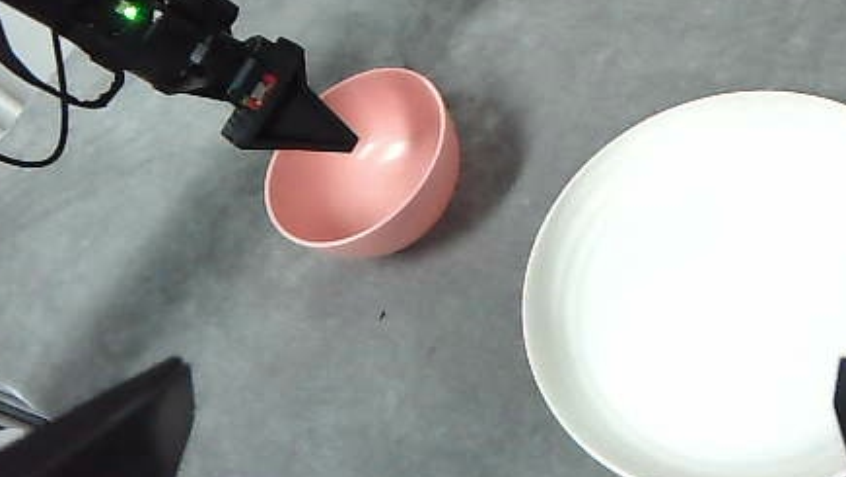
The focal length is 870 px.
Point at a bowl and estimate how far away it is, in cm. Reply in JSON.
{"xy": [370, 199], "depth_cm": 53.6}
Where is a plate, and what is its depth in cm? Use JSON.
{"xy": [759, 234], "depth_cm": 42.0}
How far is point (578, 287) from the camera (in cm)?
44.4
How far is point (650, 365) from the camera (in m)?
0.408
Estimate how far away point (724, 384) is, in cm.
39.0
